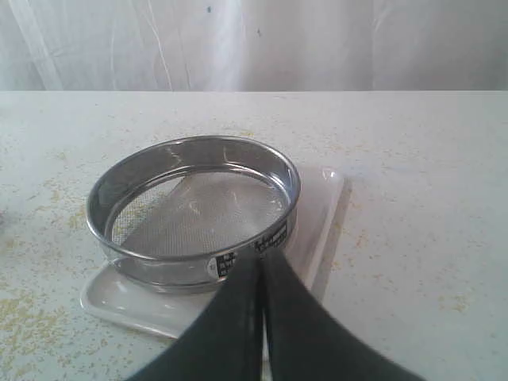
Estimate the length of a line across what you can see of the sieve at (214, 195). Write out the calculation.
Actual span ~ 19.8 cm
Opposite edges: (108, 258), (284, 155)
Span in pixels = sqrt((284 - 108)**2 + (258 - 155)**2) = 204 px
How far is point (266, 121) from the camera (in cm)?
63.0
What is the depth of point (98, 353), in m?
0.300
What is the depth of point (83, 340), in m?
0.311
